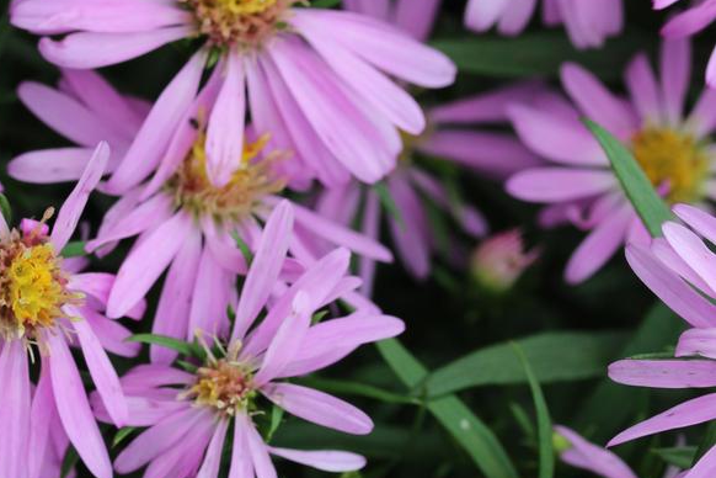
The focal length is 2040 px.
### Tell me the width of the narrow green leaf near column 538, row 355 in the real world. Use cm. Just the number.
0.4

